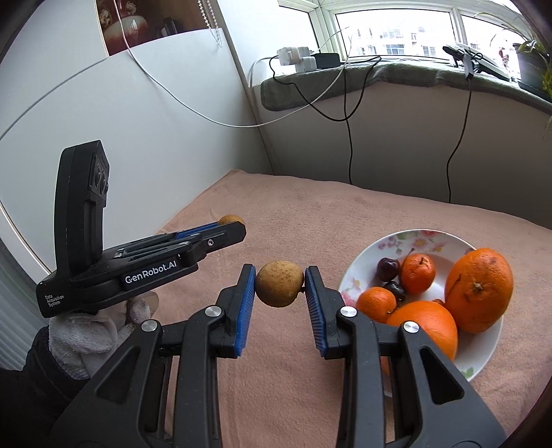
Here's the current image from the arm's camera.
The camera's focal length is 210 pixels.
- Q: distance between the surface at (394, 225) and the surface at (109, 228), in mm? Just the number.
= 480
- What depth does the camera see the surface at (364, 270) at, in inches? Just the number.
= 7.9
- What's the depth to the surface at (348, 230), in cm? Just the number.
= 28.0
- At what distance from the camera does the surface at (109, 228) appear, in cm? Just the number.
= 30.9
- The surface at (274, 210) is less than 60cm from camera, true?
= Yes.
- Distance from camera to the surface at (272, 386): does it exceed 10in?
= No.
